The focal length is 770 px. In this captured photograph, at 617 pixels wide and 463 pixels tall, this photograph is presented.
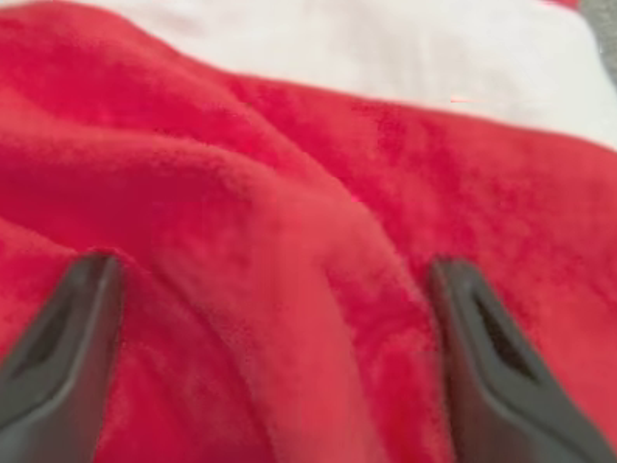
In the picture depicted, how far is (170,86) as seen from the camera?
10.1 centimetres

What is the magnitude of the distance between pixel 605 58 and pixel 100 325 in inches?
5.91

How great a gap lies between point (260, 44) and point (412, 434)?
5.7cm

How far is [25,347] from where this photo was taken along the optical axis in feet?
0.277

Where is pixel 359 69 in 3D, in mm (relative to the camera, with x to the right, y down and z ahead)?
(7, -23, 109)

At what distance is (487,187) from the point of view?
107mm

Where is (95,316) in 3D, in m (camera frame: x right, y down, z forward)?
(-0.026, 0.010, 0.090)

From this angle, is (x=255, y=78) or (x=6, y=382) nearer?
(x=6, y=382)

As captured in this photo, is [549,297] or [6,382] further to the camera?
[549,297]

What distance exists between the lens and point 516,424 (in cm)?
7.9

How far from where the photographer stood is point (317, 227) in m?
0.095

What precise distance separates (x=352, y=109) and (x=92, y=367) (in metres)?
0.050

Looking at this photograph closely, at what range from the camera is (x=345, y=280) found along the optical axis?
9.7 centimetres

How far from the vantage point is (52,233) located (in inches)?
4.03

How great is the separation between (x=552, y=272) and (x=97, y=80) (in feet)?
0.224

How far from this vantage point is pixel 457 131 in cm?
10.9

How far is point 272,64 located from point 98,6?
26mm

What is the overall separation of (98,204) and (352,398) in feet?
0.137

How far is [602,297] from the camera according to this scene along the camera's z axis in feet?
0.356

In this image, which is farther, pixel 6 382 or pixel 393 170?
pixel 393 170

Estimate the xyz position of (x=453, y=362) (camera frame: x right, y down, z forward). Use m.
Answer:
(0.017, 0.016, 0.092)
